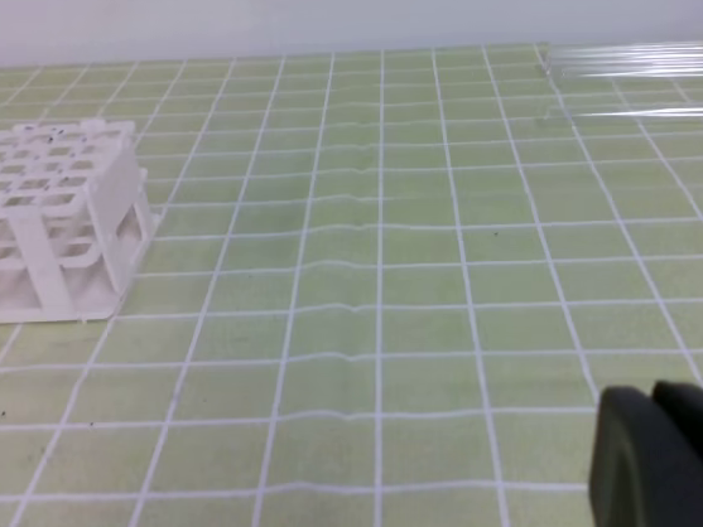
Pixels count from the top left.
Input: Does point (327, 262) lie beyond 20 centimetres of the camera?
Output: yes
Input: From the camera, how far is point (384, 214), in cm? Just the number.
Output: 47.8
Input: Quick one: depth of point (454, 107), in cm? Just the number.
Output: 61.6
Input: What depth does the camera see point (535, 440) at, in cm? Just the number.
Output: 31.2
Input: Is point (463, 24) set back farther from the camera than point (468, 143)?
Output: yes
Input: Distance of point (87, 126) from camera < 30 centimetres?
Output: no
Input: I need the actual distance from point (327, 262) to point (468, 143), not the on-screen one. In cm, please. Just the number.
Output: 18.2
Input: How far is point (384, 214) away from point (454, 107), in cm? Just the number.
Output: 17.8
